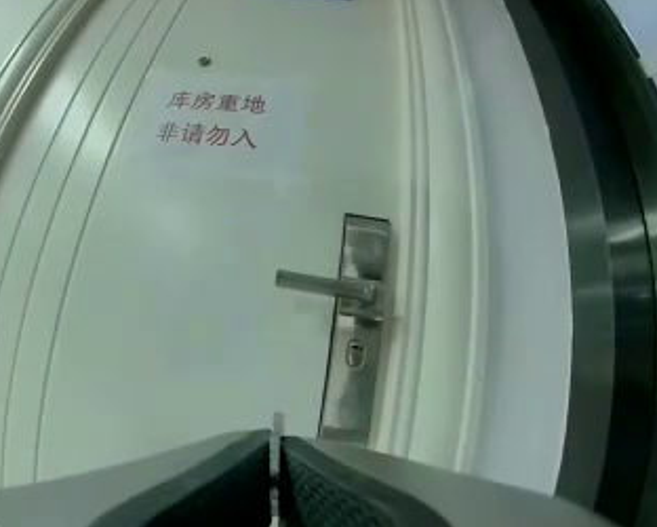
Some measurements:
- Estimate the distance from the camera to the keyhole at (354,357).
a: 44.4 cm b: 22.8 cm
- a
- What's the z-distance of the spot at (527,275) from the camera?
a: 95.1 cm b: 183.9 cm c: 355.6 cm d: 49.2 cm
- d
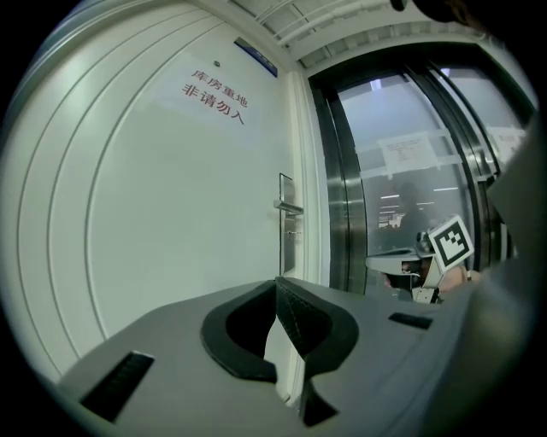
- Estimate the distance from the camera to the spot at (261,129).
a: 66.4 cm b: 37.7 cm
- b
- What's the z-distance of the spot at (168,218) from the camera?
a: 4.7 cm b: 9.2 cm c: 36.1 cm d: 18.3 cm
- d
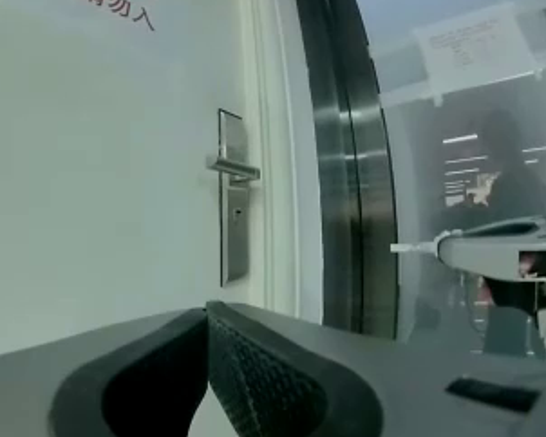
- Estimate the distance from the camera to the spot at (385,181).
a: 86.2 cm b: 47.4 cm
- a
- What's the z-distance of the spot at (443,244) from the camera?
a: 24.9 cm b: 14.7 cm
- a
